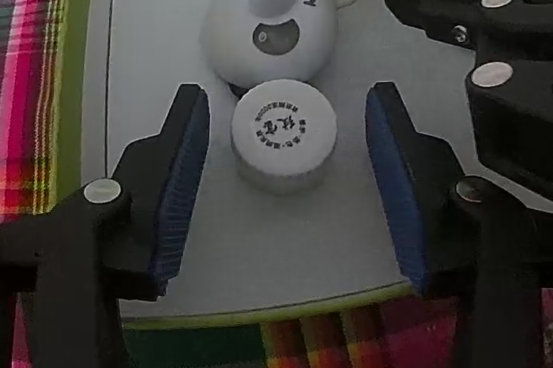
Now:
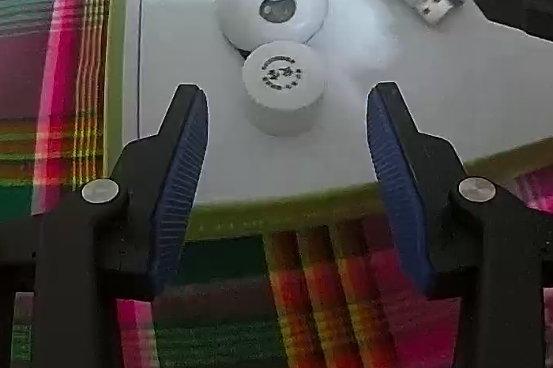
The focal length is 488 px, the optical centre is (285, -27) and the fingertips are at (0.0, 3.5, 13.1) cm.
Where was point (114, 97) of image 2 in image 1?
[69, 138]
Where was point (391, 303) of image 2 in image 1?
out of view
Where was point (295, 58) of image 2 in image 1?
[297, 105]
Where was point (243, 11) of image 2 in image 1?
[234, 37]
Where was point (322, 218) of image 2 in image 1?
[332, 305]
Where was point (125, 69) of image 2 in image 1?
[85, 101]
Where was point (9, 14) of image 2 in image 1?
out of view
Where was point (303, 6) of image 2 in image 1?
[309, 32]
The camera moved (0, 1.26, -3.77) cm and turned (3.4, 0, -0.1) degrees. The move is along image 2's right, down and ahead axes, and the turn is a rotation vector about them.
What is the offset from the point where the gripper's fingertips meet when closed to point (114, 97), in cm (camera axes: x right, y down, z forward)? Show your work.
In image 1: (69, 138)
Lens distortion: too large to triangulate
Depth ≈ 13.0 cm
Right of the camera ≈ -4.9 cm
Down from the camera ≈ 3.5 cm
Offset = (right, down, depth) - fingertips = (-4.9, 3.5, 13.0) - (0.0, 3.5, 13.1) = (-4.9, 0.0, -0.1) cm
If I closed now, would that point be between the fingertips? maybe
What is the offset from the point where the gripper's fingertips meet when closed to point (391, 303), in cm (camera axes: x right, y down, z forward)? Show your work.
In image 1: out of view, so can't triangulate
Depth ≈ 11.8 cm
Right of the camera ≈ 3.1 cm
Down from the camera ≈ 9.8 cm
Offset = (right, down, depth) - fingertips = (3.1, 9.8, 11.8) - (0.0, 3.5, 13.1) = (3.1, 6.3, -1.3) cm
If I closed now, would that point be between the fingertips? no
